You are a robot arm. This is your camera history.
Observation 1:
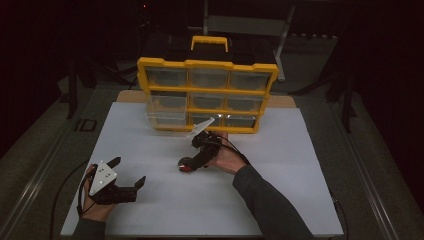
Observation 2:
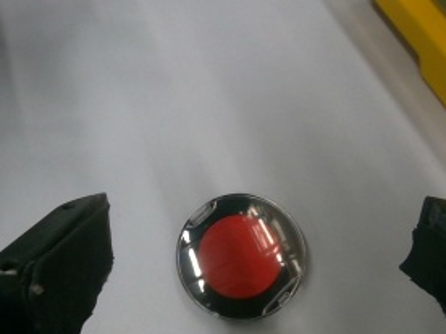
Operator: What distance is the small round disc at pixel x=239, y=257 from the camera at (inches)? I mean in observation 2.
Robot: From where the picture was taken, the small round disc at pixel x=239, y=257 is about 6.6 in away.
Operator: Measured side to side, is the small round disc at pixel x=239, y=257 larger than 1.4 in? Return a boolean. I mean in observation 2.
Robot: True
